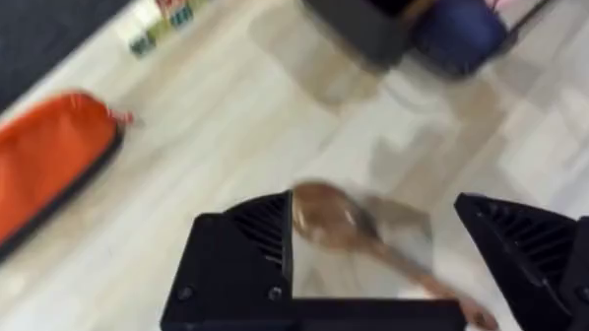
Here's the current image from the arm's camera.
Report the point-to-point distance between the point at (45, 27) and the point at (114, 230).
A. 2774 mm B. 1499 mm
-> B.
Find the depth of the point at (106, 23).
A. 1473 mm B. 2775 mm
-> A.
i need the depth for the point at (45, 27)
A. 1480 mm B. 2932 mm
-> A.
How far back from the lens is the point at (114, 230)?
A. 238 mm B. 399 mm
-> B.
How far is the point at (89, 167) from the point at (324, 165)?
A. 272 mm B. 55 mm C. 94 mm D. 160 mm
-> A.
